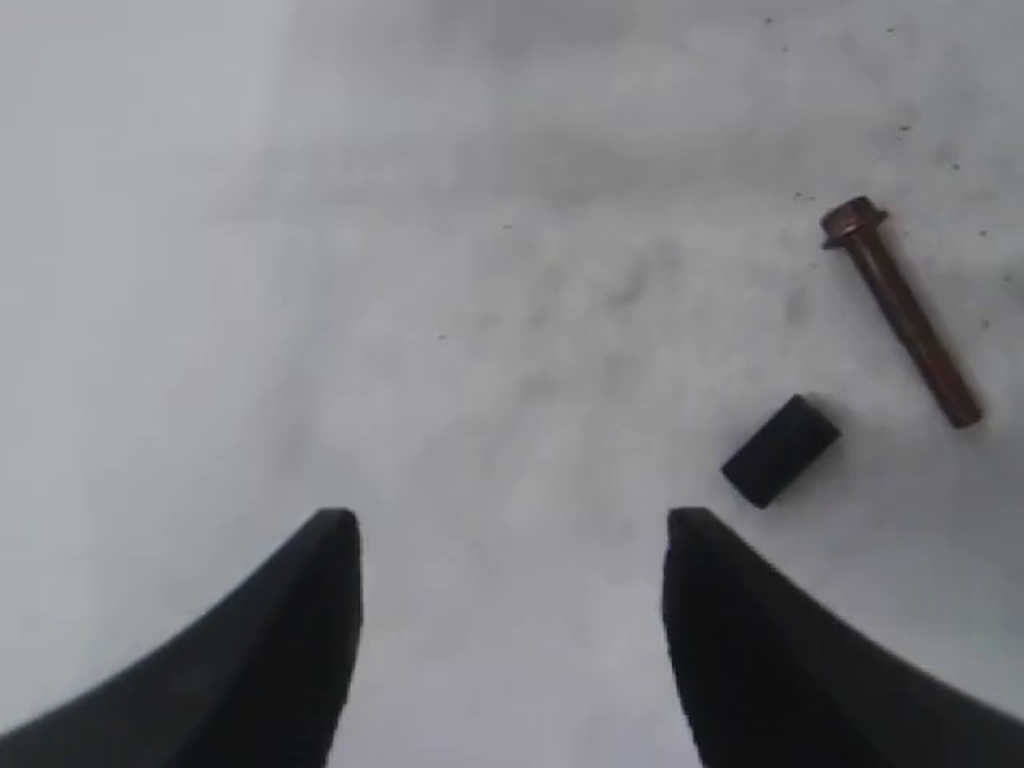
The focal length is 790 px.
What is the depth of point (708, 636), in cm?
10.0
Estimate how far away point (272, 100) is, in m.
0.34
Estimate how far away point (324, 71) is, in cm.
33.5
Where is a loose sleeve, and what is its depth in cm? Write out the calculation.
Location: (781, 452)
Edges: (739, 493), (821, 411)
Apparent size = sqrt((821 - 739)^2 + (493 - 411)^2) = 116 px
True size ≈ 3.4 cm
Distance from the camera = focal length * true size / apparent size = 790 * 3.4 / 116 = 23.2 cm
